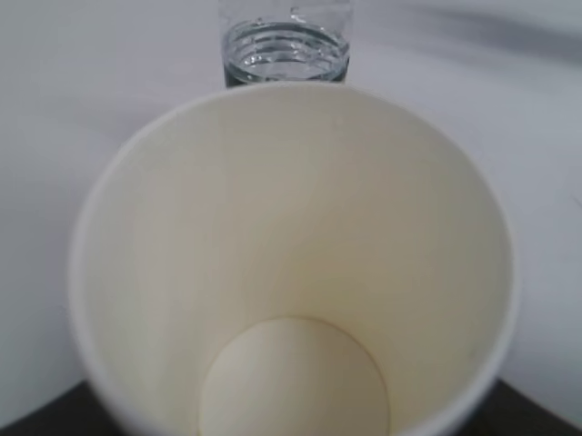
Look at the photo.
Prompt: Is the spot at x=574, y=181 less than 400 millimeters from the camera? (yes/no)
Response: yes

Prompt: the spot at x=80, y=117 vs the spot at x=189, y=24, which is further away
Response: the spot at x=189, y=24

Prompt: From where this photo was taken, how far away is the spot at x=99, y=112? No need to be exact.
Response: 295 millimeters

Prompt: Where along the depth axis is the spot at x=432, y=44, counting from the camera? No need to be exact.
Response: 378 millimeters

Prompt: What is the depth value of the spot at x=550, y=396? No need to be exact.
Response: 181 millimeters

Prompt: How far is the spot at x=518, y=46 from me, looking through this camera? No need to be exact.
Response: 385 millimeters

